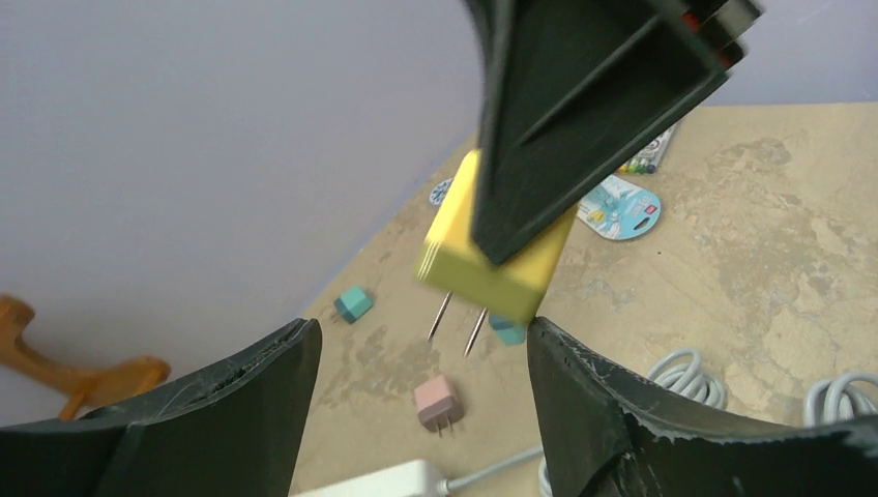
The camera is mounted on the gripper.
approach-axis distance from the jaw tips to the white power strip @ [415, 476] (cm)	3.5
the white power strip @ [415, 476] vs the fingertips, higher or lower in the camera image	lower
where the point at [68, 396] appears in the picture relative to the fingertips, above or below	below
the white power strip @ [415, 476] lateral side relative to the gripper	left
